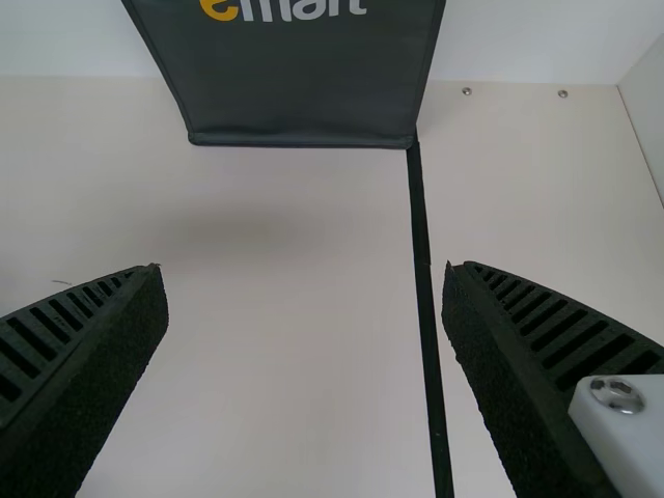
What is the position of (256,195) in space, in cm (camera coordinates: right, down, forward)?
(-9.4, -6.5, 50.3)

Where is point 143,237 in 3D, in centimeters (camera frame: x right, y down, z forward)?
(-22.2, -1.4, 47.7)

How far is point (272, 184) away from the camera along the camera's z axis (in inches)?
20.09

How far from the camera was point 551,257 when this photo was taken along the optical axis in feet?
1.543

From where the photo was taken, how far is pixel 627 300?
449mm

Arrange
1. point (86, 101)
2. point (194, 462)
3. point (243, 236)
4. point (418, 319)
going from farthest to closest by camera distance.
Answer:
point (86, 101), point (243, 236), point (418, 319), point (194, 462)

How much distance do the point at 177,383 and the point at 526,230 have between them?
0.425 meters

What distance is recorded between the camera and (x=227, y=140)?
1.732 feet

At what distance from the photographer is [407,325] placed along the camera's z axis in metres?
0.436

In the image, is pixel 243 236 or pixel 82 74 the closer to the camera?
pixel 243 236

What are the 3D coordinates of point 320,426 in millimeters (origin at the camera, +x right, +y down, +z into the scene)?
(-12, 172, 392)

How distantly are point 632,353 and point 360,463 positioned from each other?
35.8cm

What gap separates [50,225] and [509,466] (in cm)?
55.5

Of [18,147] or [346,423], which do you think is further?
[18,147]

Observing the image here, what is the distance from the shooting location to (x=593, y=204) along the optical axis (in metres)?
0.501

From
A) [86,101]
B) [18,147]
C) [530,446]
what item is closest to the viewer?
[530,446]

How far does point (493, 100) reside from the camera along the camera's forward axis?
0.574 m

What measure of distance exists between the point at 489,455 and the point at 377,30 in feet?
1.382

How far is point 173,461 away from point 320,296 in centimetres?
21.1

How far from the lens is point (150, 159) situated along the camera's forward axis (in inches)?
20.67

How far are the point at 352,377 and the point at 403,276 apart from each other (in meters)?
0.124

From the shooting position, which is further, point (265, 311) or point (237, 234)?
point (237, 234)

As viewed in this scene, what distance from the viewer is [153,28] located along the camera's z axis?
1.275 ft
